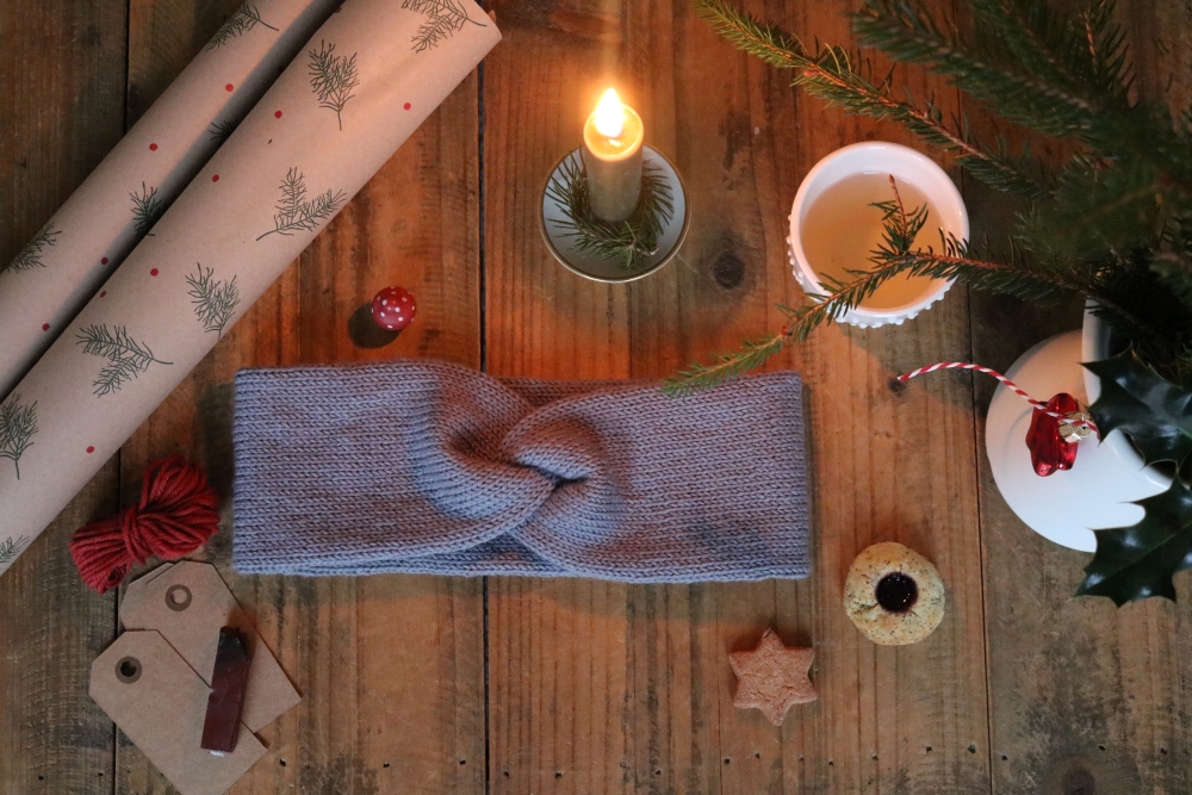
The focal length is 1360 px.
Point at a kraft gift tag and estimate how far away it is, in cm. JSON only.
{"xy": [198, 632], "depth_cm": 59.3}
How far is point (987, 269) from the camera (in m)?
0.486
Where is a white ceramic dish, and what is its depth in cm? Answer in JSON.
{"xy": [1092, 466], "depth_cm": 51.3}
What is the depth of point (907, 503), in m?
0.595
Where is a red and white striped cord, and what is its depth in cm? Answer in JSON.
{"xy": [1003, 380], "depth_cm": 54.0}
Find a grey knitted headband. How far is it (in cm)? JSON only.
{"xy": [520, 474], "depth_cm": 55.5}
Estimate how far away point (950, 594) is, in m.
0.591
